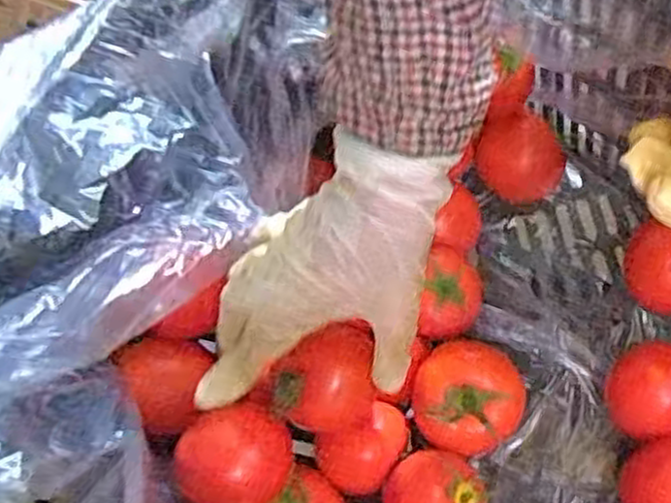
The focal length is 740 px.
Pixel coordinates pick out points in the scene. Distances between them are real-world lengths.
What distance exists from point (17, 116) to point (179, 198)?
8.0 centimetres

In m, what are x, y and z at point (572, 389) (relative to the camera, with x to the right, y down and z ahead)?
(0.162, 0.095, 0.485)

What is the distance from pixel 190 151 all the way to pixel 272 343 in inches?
4.82

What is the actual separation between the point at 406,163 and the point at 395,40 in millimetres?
60

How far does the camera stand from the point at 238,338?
415mm

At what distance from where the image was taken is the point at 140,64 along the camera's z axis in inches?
18.31

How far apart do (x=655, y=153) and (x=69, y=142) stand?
0.30 m

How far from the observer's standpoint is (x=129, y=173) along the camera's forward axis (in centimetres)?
43.1

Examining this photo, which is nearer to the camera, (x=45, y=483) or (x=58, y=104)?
(x=45, y=483)

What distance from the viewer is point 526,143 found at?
521 millimetres

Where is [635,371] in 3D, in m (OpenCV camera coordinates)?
(0.191, 0.077, 0.442)

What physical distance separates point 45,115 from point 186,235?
0.09 meters

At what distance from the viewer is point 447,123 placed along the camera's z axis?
0.36m

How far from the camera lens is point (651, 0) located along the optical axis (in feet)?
1.20

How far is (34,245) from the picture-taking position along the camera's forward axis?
1.315 feet

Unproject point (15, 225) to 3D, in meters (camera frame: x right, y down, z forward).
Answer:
(-0.138, -0.011, 0.400)

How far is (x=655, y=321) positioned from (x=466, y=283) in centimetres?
13.7

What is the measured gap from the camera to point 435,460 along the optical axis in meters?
0.45

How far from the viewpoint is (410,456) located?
1.495 ft
